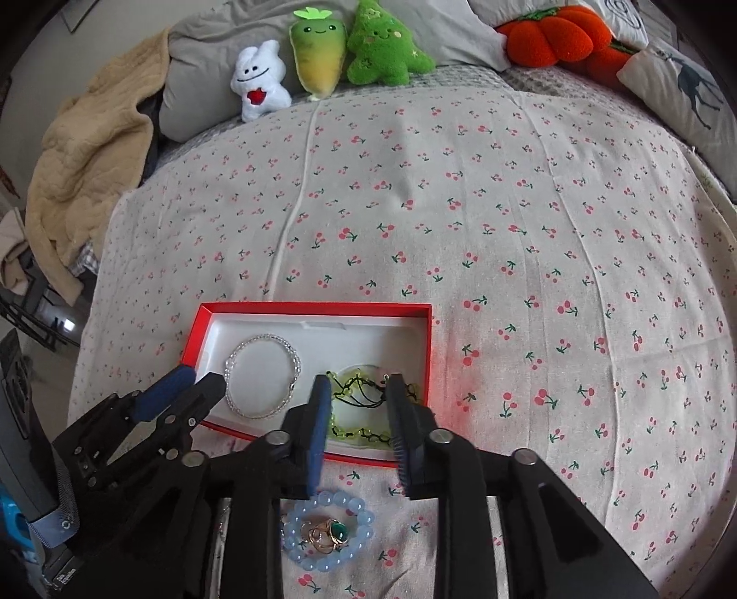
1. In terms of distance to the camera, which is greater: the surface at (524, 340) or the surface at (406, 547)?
The surface at (524, 340).
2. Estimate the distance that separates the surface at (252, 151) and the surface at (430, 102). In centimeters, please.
About 26.1 cm.
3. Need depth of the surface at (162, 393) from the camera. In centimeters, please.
About 14.3 cm.
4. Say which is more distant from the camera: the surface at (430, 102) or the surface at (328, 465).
The surface at (430, 102).
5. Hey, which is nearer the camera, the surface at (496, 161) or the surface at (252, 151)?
The surface at (496, 161).
